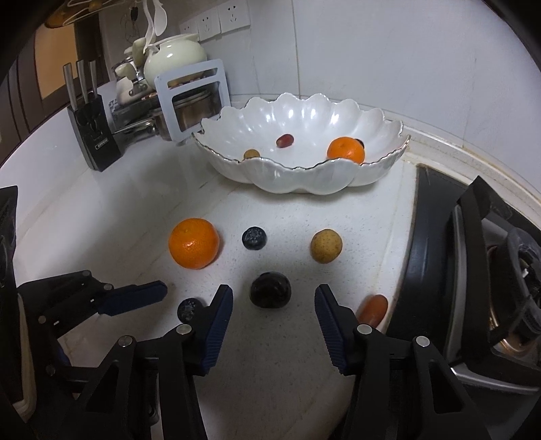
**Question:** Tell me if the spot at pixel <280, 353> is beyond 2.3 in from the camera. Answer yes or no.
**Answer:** yes

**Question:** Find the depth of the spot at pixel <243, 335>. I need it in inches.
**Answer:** 5.4 in

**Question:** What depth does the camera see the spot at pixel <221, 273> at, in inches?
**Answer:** 6.8 in

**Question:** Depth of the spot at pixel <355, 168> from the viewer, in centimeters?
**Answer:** 15.7 cm

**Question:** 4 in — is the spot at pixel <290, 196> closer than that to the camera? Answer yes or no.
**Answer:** no

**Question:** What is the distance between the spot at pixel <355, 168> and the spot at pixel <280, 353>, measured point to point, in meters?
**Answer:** 0.152 m

